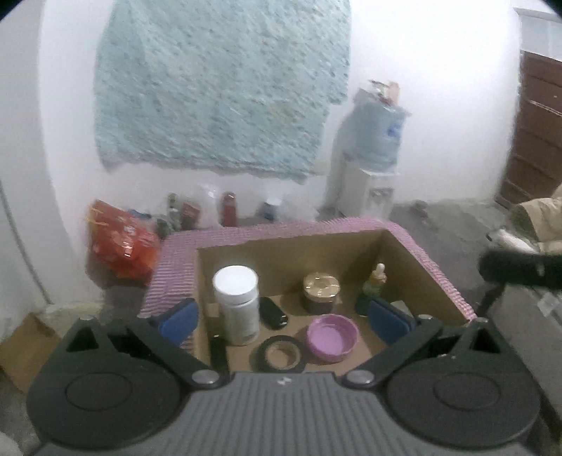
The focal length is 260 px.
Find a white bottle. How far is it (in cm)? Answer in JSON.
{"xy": [237, 302], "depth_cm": 28.9}
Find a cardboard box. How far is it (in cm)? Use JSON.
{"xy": [412, 262], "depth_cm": 35.3}
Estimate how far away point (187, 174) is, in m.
1.357
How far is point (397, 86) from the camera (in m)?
1.264
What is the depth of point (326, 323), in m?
0.364
